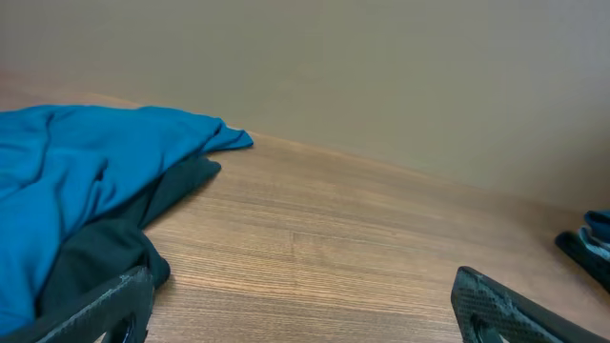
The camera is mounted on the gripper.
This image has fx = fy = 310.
the spot at x=274, y=320 distance from viewpoint (cm) ... 27.7
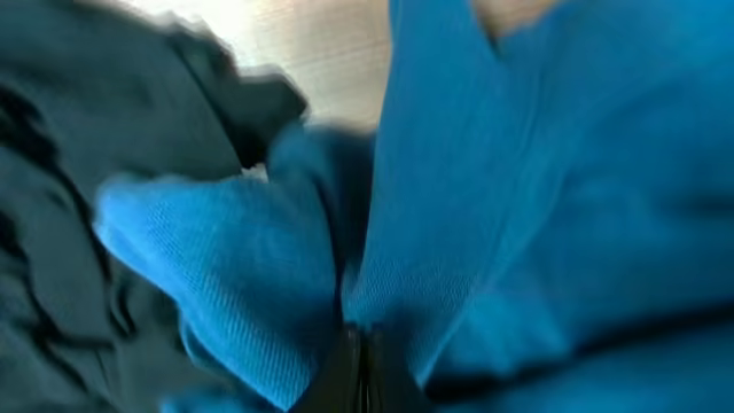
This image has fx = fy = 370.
the spot at x=513, y=391 distance from viewpoint (cm) ... 22.1
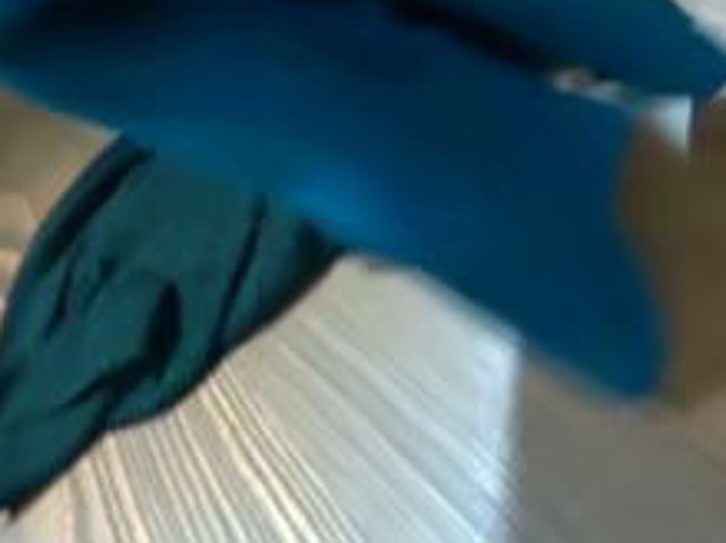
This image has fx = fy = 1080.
the spot at x=230, y=316 distance from viewpoint (cm) ... 56.6
